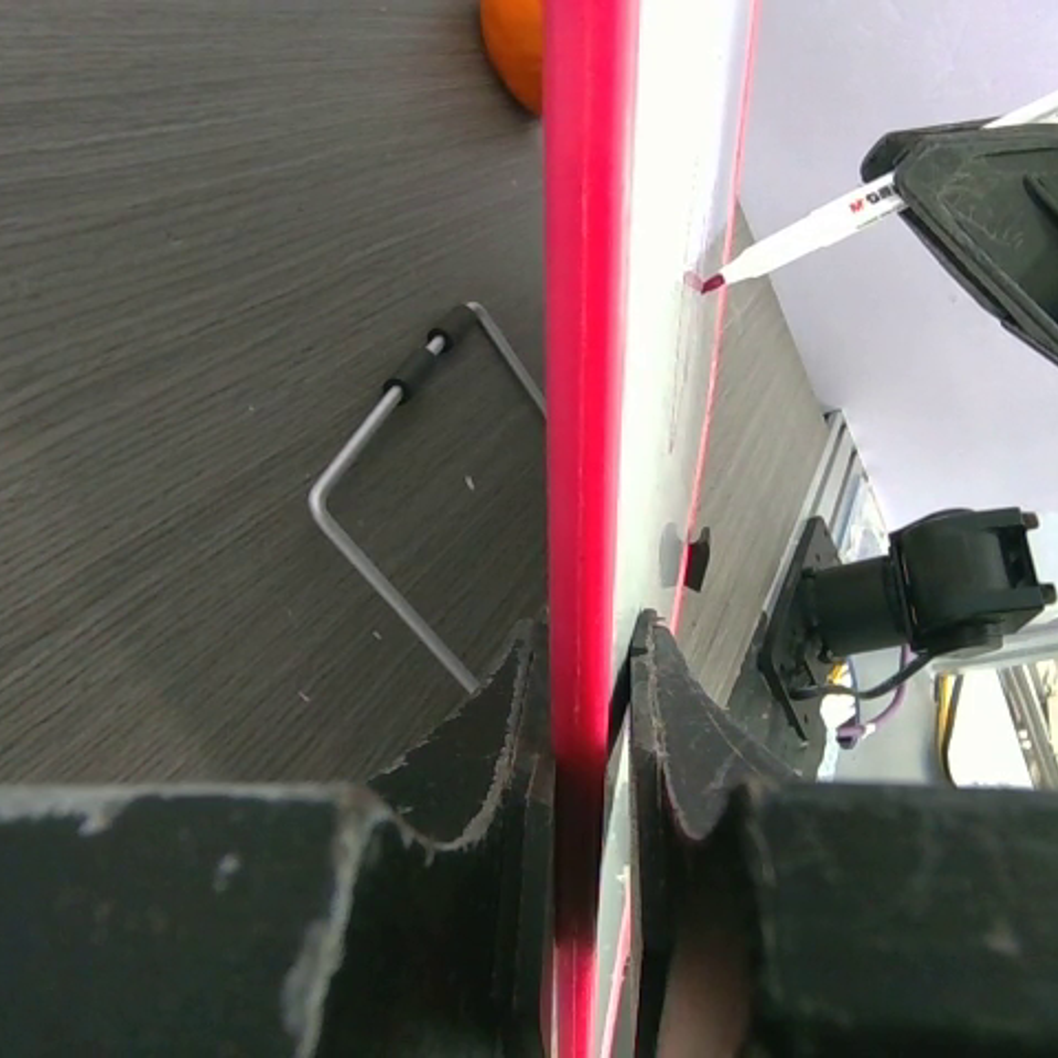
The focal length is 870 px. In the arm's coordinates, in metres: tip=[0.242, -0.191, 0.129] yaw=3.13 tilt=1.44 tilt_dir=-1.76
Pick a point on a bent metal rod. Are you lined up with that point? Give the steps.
Bent metal rod: at (355, 448)
Going straight down, the gripper lands at: (190, 740)
Error right in the picture ≈ 0.034 m
Error up in the picture ≈ 0.101 m
Picture right, in the arm's axes = (cos(yaw), sin(yaw)) = (cos(3.13), sin(3.13)) = (-1.000, 0.012)
Picture up, in the arm's axes = (-sin(yaw), cos(yaw)) = (-0.012, -1.000)
Move = error right × picture right + error up × picture up = 0.034 × (-1.000, 0.012) + 0.101 × (-0.012, -1.000) = (-0.035, -0.101) m
New position = tip + move = (0.242, -0.191) + (-0.035, -0.101) = (0.207, -0.292) m
Distance to move = √((-0.035)² + (-0.101)²) = 0.107 m
Lined up (within 0.02 m)? 0.107 ≥ 0.02, so no
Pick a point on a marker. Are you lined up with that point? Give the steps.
Marker: at (847, 210)
Going straight down, the gripper lands at: (190, 740)
Error right in the picture ≈ 0.060 m
Error up in the picture ≈ 0.131 m
Picture right, in the arm's axes = (cos(yaw), sin(yaw)) = (cos(3.13), sin(3.13)) = (-1.000, 0.012)
Picture up, in the arm's axes = (-sin(yaw), cos(yaw)) = (-0.012, -1.000)
Move = error right × picture right + error up × picture up = 0.060 × (-1.000, 0.012) + 0.131 × (-0.012, -1.000) = (-0.062, -0.130) m
New position = tip + move = (0.242, -0.191) + (-0.062, -0.130) = (0.180, -0.321) m
Distance to move = √((-0.062)² + (-0.130)²) = 0.144 m
Lined up (within 0.02 m)? 0.144 ≥ 0.02, so no
